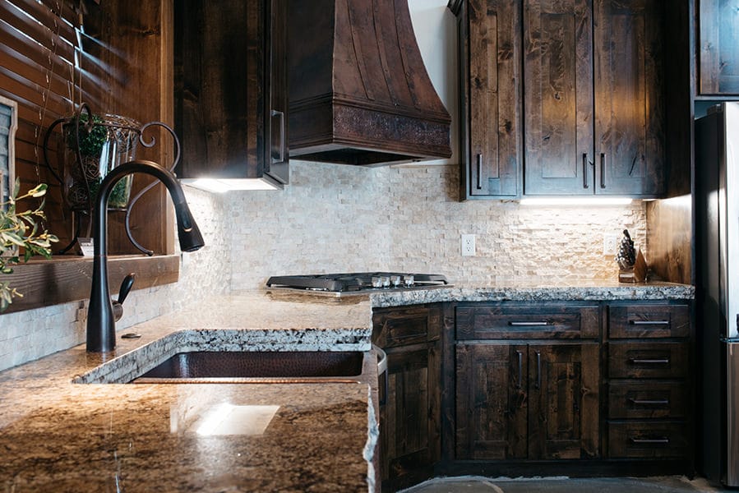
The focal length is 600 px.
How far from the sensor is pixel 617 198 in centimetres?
309

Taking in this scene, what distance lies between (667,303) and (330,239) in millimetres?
1687

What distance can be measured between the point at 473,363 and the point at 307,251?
1.06 m

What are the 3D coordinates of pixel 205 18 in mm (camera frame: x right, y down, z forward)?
(-573, -795, 2094)

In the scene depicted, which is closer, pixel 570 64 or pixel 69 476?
pixel 69 476

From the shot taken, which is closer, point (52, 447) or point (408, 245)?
point (52, 447)

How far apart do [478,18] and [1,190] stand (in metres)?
2.44

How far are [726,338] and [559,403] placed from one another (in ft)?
2.54

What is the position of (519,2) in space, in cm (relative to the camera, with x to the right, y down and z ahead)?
(77, -125, 306)

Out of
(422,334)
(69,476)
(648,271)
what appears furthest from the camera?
(648,271)

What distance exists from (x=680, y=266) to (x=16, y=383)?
282cm

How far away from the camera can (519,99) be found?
307 centimetres

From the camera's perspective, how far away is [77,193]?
1572 mm

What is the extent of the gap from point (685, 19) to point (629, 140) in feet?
1.98

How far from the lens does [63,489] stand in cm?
57

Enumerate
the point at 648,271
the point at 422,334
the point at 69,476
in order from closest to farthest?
the point at 69,476 → the point at 422,334 → the point at 648,271

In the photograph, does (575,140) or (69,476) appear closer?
(69,476)

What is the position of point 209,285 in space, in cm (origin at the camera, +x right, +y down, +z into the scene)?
(-70, 17, 263)

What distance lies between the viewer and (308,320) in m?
1.78

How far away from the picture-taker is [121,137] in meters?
1.62

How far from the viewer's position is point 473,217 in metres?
3.36

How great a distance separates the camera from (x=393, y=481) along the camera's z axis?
2562mm

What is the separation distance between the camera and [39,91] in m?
1.61
